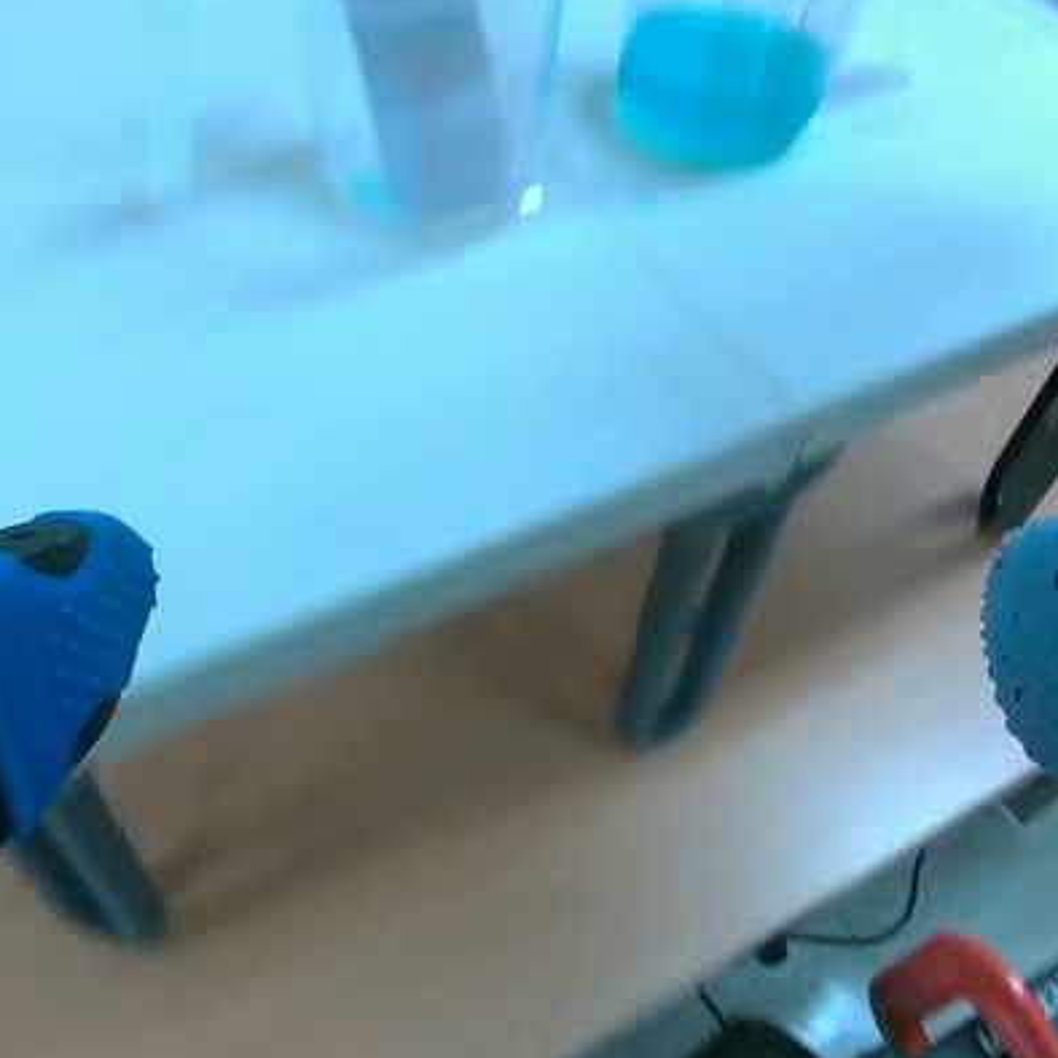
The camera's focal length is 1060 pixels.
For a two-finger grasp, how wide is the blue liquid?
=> 5.2cm
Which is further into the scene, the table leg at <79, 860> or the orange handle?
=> the orange handle
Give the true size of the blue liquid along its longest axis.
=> 7.4cm
